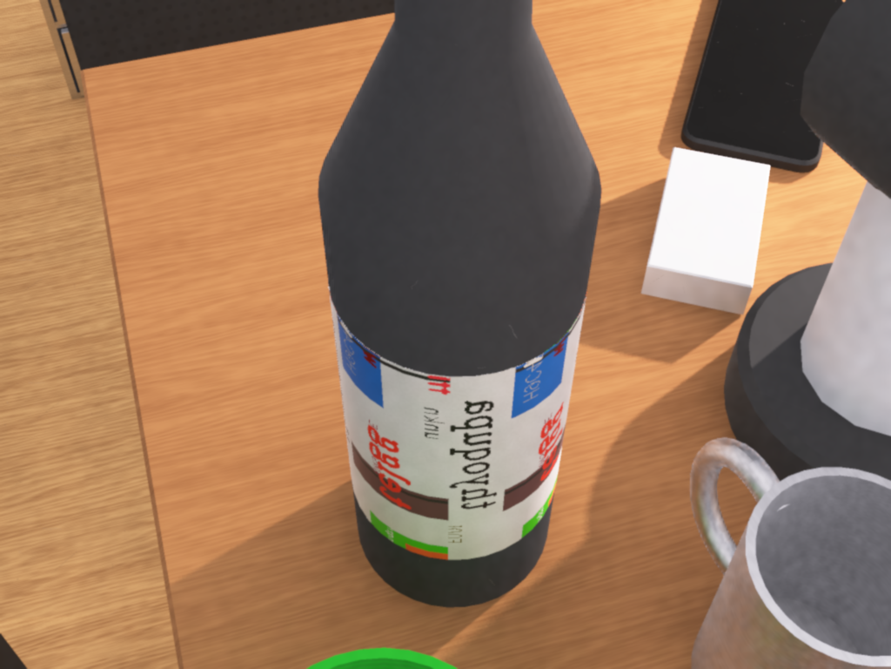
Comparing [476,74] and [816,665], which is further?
[816,665]

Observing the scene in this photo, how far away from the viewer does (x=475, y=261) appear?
27.8cm

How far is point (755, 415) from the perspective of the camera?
0.448 m

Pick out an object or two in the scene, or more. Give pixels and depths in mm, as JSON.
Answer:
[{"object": "mug", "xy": [799, 564], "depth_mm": 407}]

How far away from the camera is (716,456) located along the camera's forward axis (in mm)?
387

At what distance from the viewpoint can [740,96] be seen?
0.595 m

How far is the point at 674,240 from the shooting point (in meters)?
0.516

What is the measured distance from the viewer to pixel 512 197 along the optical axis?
0.893ft

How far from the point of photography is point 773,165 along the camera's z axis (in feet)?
1.874

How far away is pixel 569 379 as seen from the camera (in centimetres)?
35.0

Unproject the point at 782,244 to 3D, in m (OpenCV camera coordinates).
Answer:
(0.161, -0.043, 0.542)

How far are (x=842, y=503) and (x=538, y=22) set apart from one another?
0.368 metres

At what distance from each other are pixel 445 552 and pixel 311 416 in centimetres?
11.2

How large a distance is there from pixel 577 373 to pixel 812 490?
14.8cm

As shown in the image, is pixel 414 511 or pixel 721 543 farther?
pixel 721 543

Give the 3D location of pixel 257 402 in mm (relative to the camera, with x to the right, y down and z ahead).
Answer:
(-80, 29, 486)

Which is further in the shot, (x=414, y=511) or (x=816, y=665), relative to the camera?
(x=414, y=511)

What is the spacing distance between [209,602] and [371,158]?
0.732 ft
